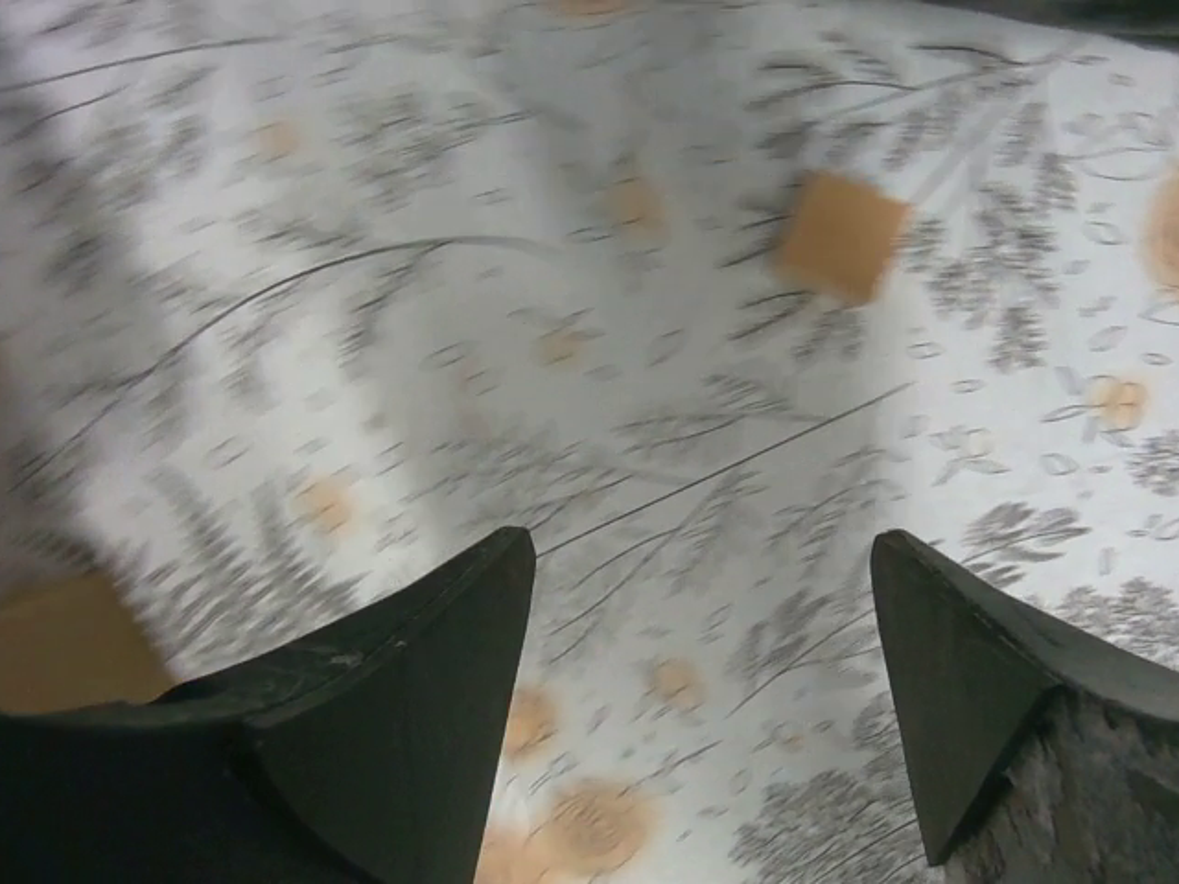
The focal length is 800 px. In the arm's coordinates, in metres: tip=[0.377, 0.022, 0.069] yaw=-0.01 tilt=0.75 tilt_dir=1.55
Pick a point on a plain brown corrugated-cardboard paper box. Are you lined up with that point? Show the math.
Plain brown corrugated-cardboard paper box: at (45, 652)
Spot straight below the gripper: (700, 487)
Gap right in the picture ≈ -0.160 m
Gap up in the picture ≈ -0.035 m
Picture right, in the arm's axes = (cos(yaw), sin(yaw)) = (cos(-0.01), sin(-0.01)) = (1.000, -0.010)
Picture up, in the arm's axes = (-sin(yaw), cos(yaw)) = (0.010, 1.000)
Move = gap right * picture right + gap up * picture up = -0.160 * (1.000, -0.010) + (-0.035) * (0.010, 1.000) = (-0.160, -0.033) m
Goal = tip + move = (0.377, 0.022) + (-0.160, -0.033) = (0.217, -0.011) m
Length of the move = sqrt((-0.160)^2 + (-0.033)^2) = 0.163 m
Lined up (within 0.02 m)? 0.163 >= 0.02, so no
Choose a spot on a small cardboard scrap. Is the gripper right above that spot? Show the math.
Small cardboard scrap: at (846, 221)
Spot straight below the gripper: (700, 487)
Gap right in the picture ≈ 0.037 m
Gap up in the picture ≈ 0.070 m
Picture right, in the arm's axes = (cos(yaw), sin(yaw)) = (cos(-0.01), sin(-0.01)) = (1.000, -0.010)
Picture up, in the arm's axes = (-sin(yaw), cos(yaw)) = (0.010, 1.000)
Move = gap right * picture right + gap up * picture up = 0.037 * (1.000, -0.010) + 0.070 * (0.010, 1.000) = (0.038, 0.070) m
Goal = tip + move = (0.377, 0.022) + (0.038, 0.070) = (0.415, 0.092) m
Length of the move = sqrt(0.038^2 + 0.070^2) = 0.080 m
Lined up (within 0.02 m)? 0.080 >= 0.02, so no
